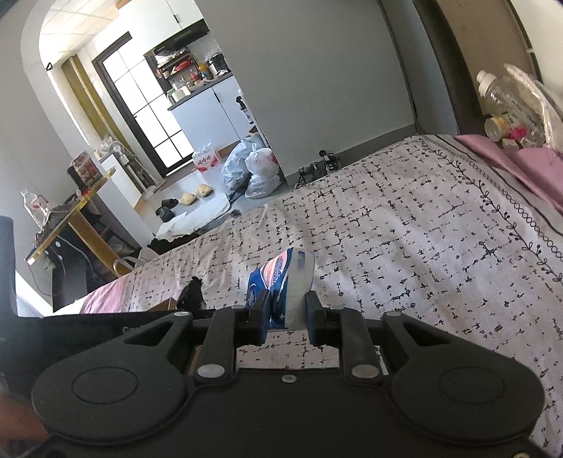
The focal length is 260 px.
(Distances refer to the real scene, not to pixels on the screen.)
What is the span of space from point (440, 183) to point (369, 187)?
0.459ft

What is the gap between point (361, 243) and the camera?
40.9 cm

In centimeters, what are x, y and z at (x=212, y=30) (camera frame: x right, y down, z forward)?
(-39.4, -104.7, 102.4)

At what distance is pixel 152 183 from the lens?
305.6cm

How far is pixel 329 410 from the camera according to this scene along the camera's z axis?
45mm

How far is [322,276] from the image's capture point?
0.397 metres

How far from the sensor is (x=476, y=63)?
42.5 centimetres

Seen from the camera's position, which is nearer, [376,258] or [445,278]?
[445,278]

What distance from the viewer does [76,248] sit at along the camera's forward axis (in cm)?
106.7

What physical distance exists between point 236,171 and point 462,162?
1483 millimetres

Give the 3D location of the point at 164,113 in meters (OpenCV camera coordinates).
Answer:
(-1.505, -1.442, 2.719)

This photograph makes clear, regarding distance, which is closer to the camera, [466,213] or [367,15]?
[466,213]

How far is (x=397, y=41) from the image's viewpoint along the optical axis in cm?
111.5

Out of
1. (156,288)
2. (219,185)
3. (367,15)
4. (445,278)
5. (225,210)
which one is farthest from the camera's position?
(219,185)

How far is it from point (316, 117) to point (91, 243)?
1329 mm

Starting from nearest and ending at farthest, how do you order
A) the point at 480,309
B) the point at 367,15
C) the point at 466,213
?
the point at 480,309
the point at 466,213
the point at 367,15

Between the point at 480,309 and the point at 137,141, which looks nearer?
the point at 480,309

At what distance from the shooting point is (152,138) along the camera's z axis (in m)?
2.872

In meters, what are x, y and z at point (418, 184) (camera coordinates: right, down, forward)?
(0.235, -0.086, 0.427)

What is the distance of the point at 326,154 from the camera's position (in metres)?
1.516

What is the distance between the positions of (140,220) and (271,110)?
1.293 meters

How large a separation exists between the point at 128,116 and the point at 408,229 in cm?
342.1

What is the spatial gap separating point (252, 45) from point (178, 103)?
1.474 meters
